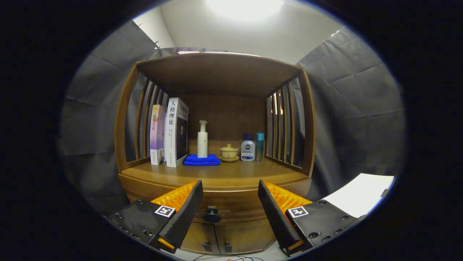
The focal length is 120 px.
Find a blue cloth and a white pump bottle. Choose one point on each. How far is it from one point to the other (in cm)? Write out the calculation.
Blue cloth: at (193, 160), depth ≈ 40.3 cm
White pump bottle: at (201, 134), depth ≈ 47.5 cm
Difference across the image ≈ 10.9 cm
Depth difference = 47.5 − 40.3 = 7.2 cm
Total distance = √(difference across the image² + depth difference²) = √(10.9² + 7.2²) = 13.1 cm
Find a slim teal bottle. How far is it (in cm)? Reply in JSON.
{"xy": [259, 144], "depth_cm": 50.5}
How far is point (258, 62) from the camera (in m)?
0.292
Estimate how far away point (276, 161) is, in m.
0.470
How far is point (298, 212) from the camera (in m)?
0.059
